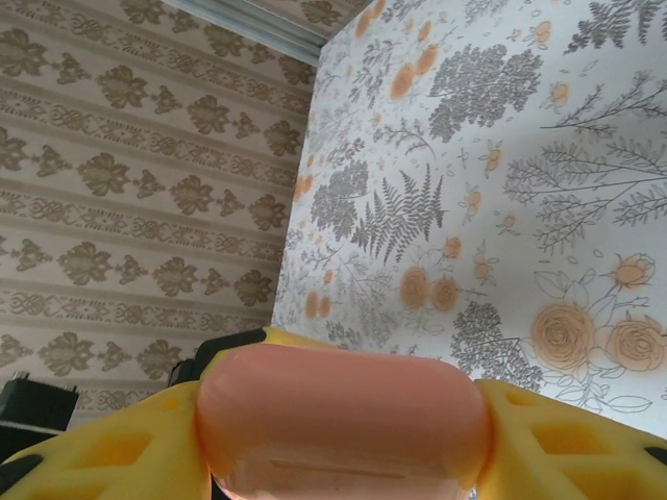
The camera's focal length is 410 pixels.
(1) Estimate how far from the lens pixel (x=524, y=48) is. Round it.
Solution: approx. 31 centimeters
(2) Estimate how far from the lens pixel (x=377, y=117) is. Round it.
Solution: approx. 50 centimeters
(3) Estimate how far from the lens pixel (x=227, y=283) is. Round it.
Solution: approx. 73 centimeters
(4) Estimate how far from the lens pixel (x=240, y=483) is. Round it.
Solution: approx. 8 centimeters
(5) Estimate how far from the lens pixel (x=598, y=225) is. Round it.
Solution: approx. 24 centimeters
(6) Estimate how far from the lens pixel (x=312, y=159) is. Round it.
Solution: approx. 66 centimeters
